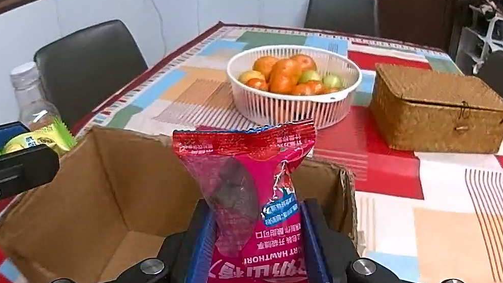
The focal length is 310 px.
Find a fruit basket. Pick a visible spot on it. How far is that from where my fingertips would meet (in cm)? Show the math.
Where the fingertips would meet: at (260, 209), depth: about 12.9 cm
Fruit basket: at (262, 106), depth: about 51.3 cm
Forward = object depth - fingertip depth = 51.3 - 12.9 = 38.4 cm
Right of the fingertips: about 0.7 cm
Down from the fingertips: about -6.3 cm
Total distance = sqrt(forward^2 + right^2 + down^2) = sqrt(38.4^2 + 0.7^2 + (-6.3)^2) = 38.9 cm
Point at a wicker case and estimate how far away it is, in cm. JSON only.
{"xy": [423, 111], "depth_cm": 44.0}
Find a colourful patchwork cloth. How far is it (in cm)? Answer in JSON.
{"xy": [434, 217], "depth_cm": 35.4}
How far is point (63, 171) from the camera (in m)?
0.225
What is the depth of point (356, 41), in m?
1.006
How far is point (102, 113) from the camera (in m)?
0.560
